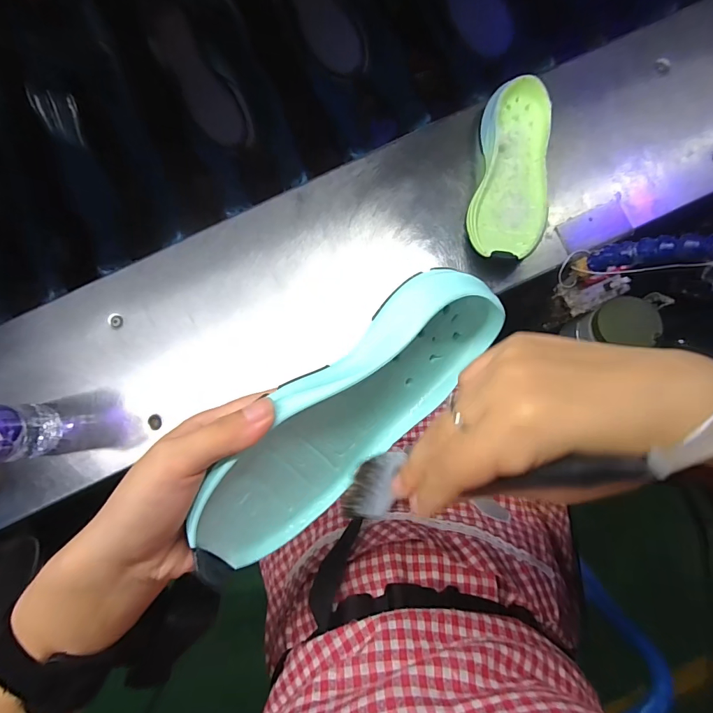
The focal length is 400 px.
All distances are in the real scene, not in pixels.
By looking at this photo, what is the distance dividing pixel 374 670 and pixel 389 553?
87 millimetres

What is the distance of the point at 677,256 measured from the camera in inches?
14.91

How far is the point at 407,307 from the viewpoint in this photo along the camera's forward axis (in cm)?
23.2

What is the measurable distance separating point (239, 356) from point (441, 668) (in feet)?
1.241

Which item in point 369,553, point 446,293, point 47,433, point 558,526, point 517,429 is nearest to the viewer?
point 517,429

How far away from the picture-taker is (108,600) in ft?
0.634

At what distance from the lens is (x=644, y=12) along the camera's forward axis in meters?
0.564

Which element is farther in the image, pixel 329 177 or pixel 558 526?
pixel 329 177

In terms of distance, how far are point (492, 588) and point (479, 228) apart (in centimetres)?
37.2

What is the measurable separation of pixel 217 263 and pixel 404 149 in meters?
0.284

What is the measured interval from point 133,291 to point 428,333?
1.356 ft

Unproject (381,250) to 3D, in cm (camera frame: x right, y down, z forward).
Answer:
(3.1, -13.3, 50.2)

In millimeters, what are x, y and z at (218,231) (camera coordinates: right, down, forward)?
(-176, -160, 508)

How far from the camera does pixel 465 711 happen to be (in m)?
0.209

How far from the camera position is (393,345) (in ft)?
0.730

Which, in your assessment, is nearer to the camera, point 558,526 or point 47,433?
point 558,526

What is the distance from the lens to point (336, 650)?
273 millimetres

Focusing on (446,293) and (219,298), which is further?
(219,298)

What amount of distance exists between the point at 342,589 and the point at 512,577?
0.458 ft

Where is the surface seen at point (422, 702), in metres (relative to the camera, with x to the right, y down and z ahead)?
(0.036, 0.186, 0.214)

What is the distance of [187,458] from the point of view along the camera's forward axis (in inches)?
7.21

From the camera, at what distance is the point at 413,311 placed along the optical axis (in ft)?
0.750

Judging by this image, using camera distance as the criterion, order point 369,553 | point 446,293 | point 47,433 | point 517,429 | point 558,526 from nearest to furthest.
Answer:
point 517,429 → point 446,293 → point 369,553 → point 558,526 → point 47,433
